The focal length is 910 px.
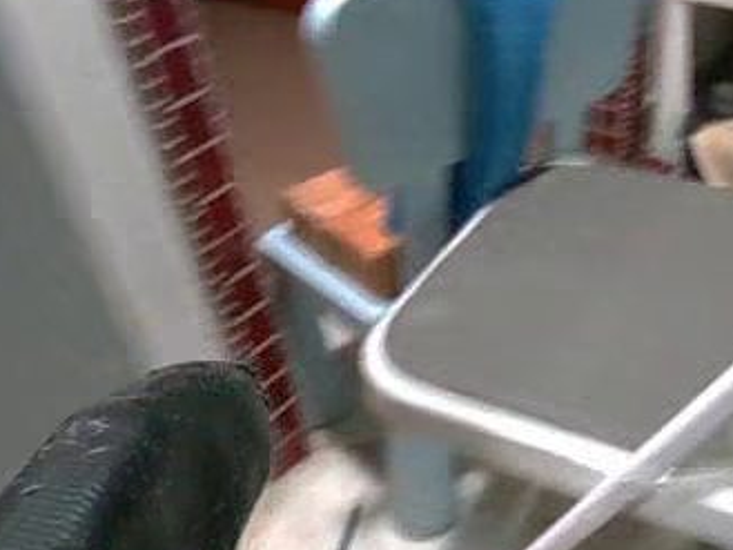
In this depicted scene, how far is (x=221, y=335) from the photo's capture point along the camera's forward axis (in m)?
1.03

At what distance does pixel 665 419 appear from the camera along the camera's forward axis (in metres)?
0.61

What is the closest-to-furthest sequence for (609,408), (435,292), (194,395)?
(194,395) < (609,408) < (435,292)

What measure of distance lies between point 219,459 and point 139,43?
82.9 centimetres

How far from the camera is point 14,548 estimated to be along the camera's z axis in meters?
0.07

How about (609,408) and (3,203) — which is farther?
(609,408)

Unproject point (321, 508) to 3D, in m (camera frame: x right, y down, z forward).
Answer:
(-0.055, 0.292, 1.131)

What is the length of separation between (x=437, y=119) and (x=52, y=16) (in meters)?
0.33

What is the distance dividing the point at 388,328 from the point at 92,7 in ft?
1.27

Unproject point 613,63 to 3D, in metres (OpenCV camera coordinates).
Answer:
(0.245, -0.209, 0.902)

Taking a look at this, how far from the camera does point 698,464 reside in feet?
1.72

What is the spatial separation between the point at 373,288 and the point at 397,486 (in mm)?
235

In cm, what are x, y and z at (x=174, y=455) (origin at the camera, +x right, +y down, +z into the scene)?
(-1.6, 1.6, 8.0)

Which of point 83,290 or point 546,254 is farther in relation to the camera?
point 546,254

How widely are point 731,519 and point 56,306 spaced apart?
0.41m

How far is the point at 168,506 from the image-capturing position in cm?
7.7

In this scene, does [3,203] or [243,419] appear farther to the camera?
[3,203]

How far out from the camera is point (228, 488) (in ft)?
0.31

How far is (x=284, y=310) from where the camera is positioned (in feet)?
3.61

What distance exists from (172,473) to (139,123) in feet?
2.83

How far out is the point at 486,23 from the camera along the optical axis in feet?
2.49

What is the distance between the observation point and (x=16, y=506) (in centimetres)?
6.9

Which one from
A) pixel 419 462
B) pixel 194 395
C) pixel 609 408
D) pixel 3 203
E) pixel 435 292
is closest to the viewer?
pixel 194 395
